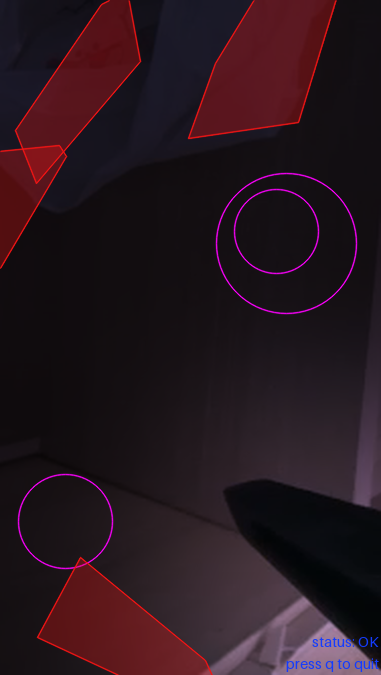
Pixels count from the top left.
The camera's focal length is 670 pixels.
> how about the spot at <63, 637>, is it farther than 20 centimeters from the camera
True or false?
true
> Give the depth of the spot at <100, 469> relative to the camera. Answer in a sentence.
Judging by eye, the spot at <100, 469> is 60.8 centimeters from the camera.
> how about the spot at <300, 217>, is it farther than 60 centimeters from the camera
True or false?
false
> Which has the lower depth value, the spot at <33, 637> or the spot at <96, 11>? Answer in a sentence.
Out of the spot at <33, 637> and the spot at <96, 11>, closest to the camera is the spot at <33, 637>.
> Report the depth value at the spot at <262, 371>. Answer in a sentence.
In camera coordinates, the spot at <262, 371> has a depth of 49.2 centimeters.
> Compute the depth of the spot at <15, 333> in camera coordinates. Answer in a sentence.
The camera depth at the spot at <15, 333> is 67.8 centimeters.
